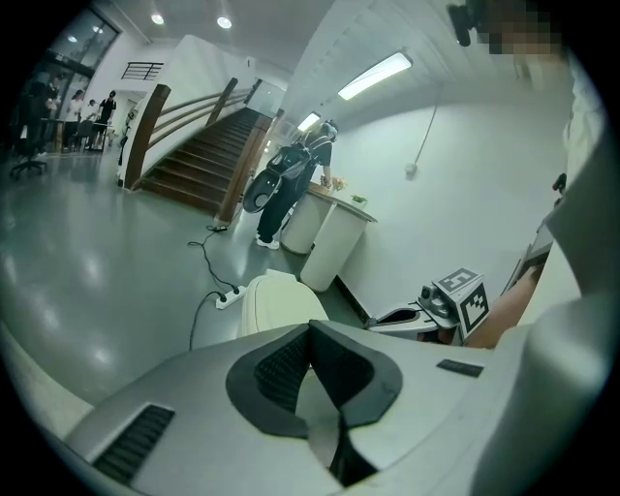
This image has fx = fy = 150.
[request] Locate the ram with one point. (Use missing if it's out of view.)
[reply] missing
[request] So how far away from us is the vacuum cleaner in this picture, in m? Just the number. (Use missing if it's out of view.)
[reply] missing
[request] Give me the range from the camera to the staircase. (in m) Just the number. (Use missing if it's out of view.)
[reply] 1.79
